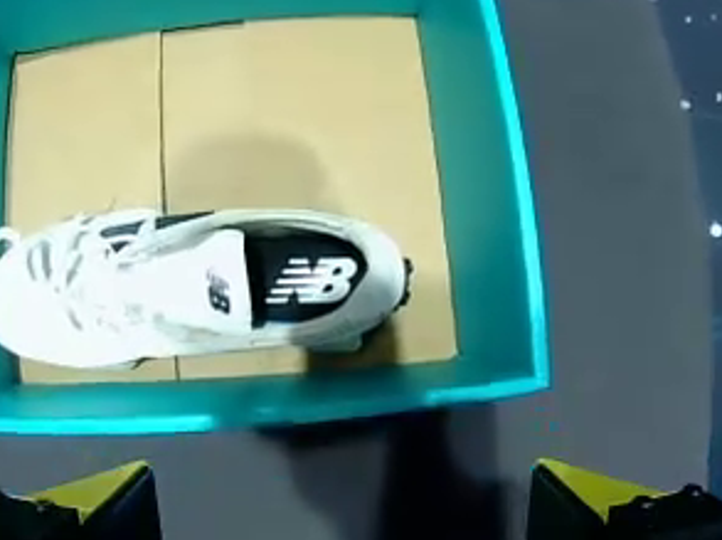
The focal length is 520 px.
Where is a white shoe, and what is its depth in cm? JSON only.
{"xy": [190, 282], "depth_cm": 27.8}
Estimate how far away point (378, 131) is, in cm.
39.2
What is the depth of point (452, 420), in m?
0.394
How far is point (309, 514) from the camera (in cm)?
38.0
